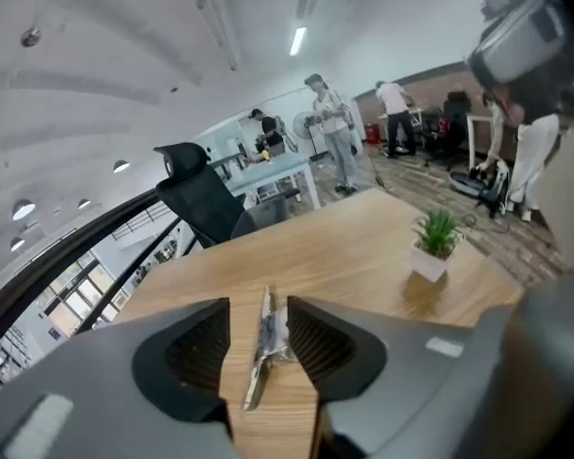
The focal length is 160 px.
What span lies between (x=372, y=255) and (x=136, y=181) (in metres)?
7.13

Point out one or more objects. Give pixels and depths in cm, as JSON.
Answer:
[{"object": "clip", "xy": [265, 347], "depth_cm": 19.2}]

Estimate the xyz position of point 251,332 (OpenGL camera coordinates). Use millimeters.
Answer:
(-47, -152, -219)

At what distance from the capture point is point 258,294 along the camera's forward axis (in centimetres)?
27.8

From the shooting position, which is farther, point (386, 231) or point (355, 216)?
point (355, 216)

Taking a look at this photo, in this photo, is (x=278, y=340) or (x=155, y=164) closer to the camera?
(x=278, y=340)

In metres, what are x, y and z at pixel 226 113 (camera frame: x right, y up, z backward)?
(-1.739, 3.548, -4.143)

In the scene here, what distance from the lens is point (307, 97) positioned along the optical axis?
13.861 feet

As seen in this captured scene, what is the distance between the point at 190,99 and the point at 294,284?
6.03 metres

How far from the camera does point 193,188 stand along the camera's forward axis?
657 mm

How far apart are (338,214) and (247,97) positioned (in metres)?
5.44

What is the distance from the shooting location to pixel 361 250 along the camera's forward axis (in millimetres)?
289

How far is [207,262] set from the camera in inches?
16.63

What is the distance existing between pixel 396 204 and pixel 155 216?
7331 mm

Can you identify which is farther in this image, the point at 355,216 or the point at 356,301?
the point at 355,216

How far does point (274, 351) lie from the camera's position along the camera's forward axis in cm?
18.5

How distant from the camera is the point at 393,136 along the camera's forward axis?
111.08 inches

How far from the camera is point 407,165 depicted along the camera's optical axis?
7.933ft
